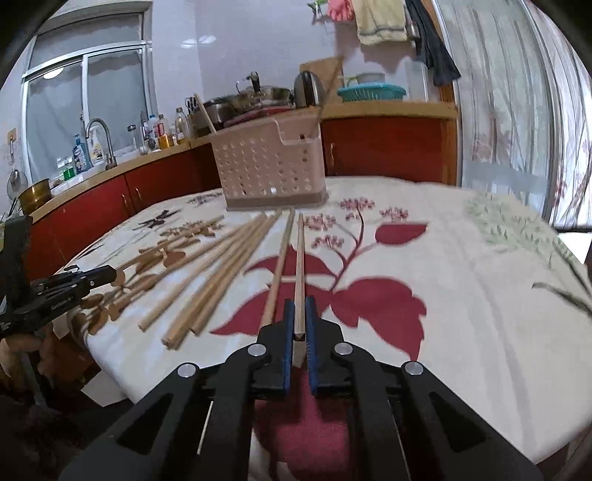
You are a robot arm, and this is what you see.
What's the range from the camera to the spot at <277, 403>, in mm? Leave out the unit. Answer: 101
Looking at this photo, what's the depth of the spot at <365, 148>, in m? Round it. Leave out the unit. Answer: 0.58
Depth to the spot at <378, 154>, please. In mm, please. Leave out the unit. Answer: 572
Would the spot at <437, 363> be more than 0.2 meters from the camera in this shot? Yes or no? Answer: No
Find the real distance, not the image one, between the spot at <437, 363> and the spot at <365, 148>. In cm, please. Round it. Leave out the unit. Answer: 61
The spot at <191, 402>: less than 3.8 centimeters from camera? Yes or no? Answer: No
